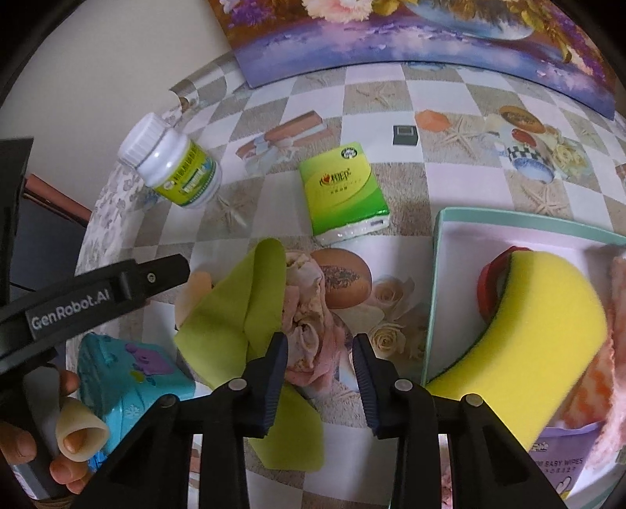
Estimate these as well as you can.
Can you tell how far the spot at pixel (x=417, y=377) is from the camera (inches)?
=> 5 inches
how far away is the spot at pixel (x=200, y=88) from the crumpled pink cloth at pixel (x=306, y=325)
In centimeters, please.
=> 44 centimeters
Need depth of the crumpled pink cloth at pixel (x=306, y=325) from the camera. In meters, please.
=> 0.13 meters
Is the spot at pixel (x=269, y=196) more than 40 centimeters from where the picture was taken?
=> no
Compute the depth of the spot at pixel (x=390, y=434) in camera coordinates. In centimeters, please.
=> 6 centimeters
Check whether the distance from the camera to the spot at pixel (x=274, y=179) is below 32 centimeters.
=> yes
